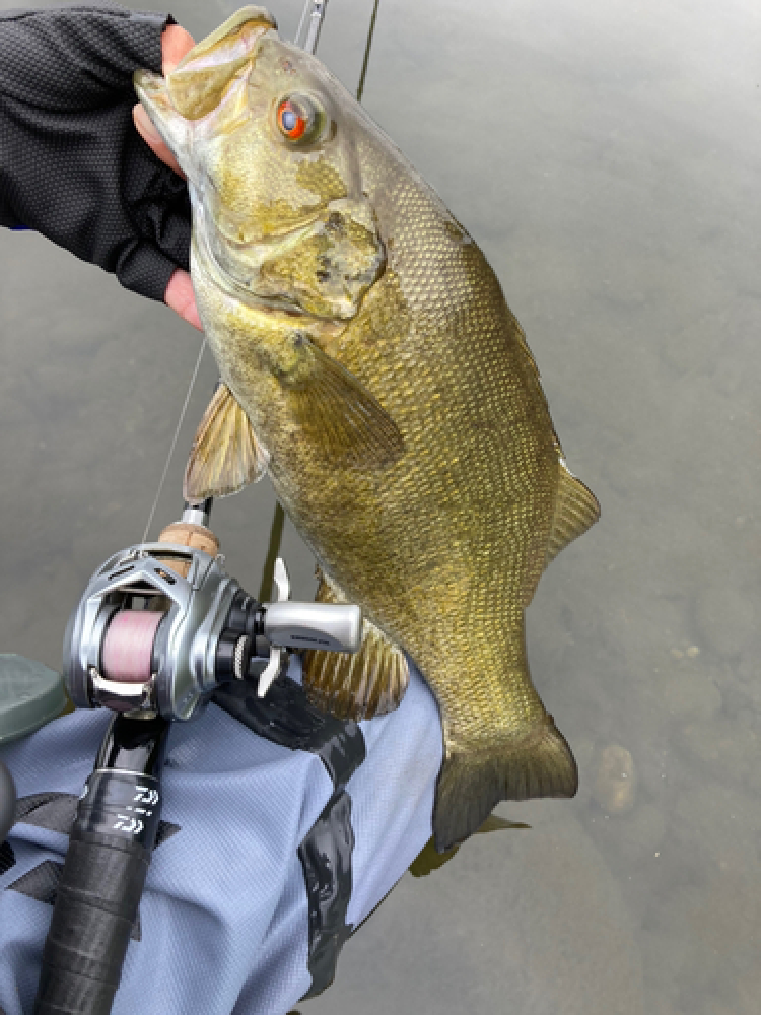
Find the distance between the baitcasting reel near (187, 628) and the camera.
289 millimetres
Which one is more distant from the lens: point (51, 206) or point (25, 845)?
point (51, 206)
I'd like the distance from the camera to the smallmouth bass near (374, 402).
320 millimetres
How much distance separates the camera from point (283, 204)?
310 millimetres
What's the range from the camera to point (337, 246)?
313 millimetres
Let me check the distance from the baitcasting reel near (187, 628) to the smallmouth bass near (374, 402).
109 millimetres
